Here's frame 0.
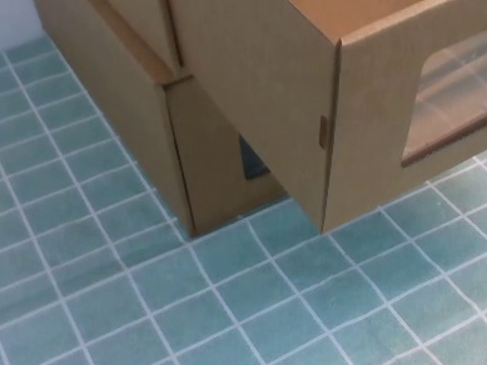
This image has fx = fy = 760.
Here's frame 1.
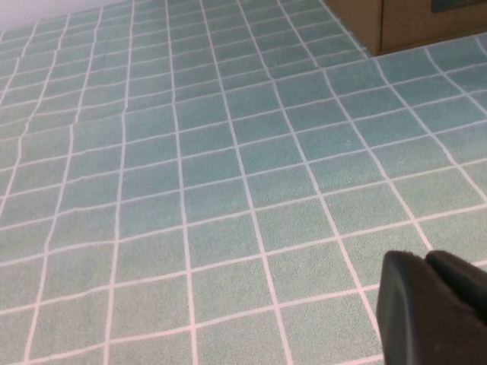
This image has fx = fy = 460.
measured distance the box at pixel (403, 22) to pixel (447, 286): 14.5 in.
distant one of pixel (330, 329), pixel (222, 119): Pixel (222, 119).
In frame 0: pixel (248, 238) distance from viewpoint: 21.9 in.
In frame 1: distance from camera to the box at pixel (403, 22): 16.2 in.
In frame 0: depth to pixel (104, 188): 24.4 in.
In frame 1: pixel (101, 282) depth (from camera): 11.3 in.
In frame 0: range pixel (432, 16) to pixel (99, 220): 14.0 in.
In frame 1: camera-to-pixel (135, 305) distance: 10.6 in.
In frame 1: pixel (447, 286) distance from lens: 3.8 in.
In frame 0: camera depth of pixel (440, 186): 22.4 in.
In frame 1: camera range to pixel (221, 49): 19.6 in.
